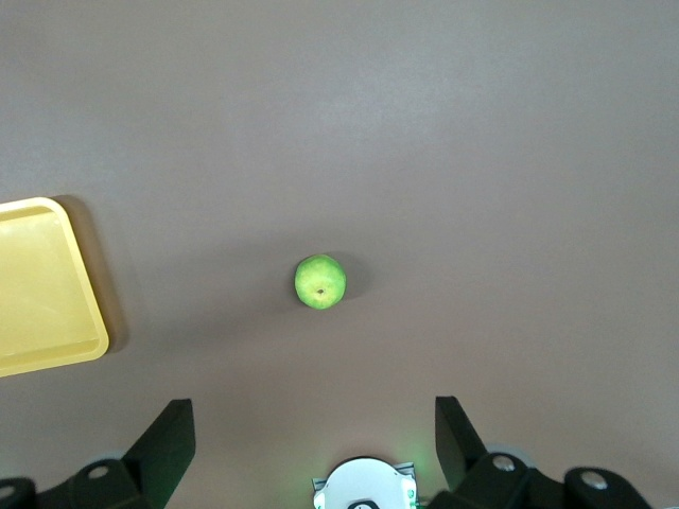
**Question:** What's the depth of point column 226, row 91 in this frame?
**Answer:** Depth: 59.4cm.

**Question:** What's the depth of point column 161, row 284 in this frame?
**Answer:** Depth: 66.0cm.

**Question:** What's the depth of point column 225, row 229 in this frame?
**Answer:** Depth: 64.1cm.

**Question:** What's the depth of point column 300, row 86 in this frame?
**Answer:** Depth: 59.4cm.

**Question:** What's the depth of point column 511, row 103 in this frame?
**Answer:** Depth: 60.4cm.

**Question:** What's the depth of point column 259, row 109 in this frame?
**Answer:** Depth: 60.0cm.

